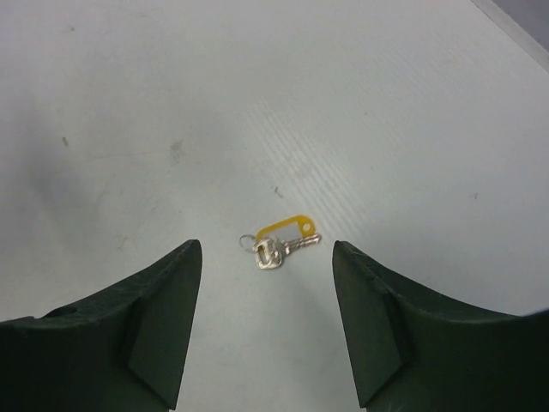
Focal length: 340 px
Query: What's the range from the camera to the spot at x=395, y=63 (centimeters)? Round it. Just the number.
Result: 26
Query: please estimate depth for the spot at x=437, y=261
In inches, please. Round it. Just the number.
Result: 9
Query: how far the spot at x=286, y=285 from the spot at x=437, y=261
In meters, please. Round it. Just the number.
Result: 0.11
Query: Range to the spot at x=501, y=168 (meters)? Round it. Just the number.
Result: 0.23
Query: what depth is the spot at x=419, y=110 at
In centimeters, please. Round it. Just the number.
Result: 25
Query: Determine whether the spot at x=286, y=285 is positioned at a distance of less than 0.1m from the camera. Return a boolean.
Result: false
